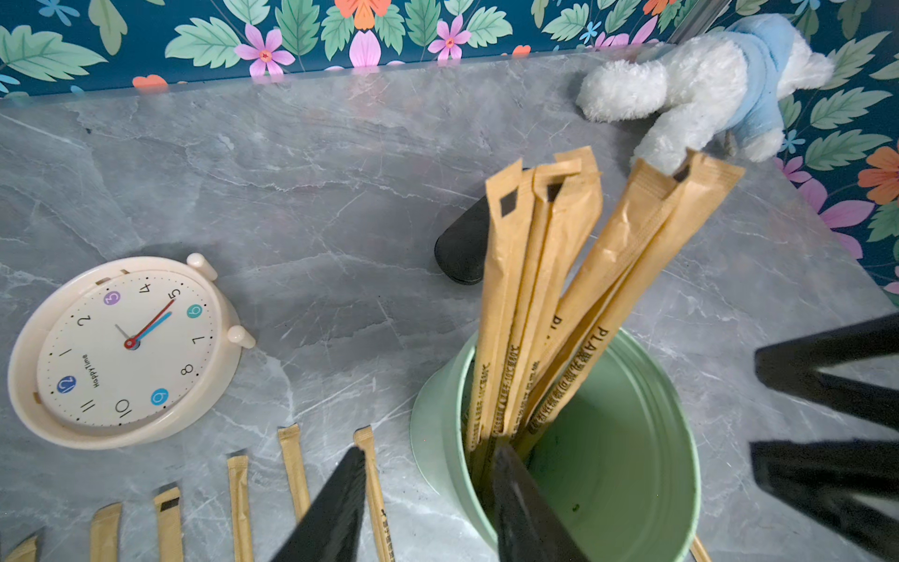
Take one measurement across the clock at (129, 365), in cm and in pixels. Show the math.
Physical size ≈ 13.0 cm
Edge pixels: (78, 275), (169, 435)
Size in the image = sqrt((169 - 78)^2 + (435 - 275)^2) = 184 px
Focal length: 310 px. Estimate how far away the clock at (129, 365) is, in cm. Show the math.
Distance from the camera = focal length * physical size / size in the image = 310 * 13.0 / 184 = 21.9 cm
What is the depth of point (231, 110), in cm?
35.4
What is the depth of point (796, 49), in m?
0.399
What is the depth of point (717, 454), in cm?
29.5
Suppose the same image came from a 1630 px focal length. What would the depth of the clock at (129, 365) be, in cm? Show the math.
Distance from the camera = focal length * physical size / size in the image = 1630 * 13.0 / 184 = 115.2 cm
